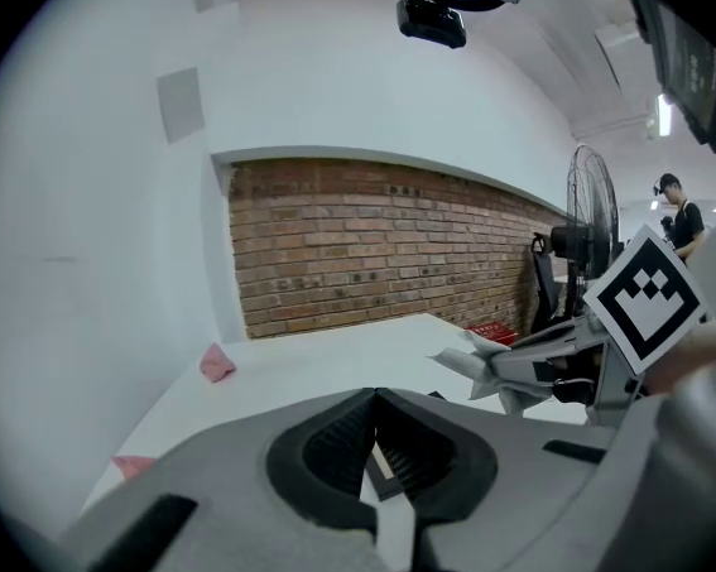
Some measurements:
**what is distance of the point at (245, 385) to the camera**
33.6 centimeters

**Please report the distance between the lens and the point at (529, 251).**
121.7 centimeters

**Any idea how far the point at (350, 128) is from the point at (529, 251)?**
159.2 centimeters

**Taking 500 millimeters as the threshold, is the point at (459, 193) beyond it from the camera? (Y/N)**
Y

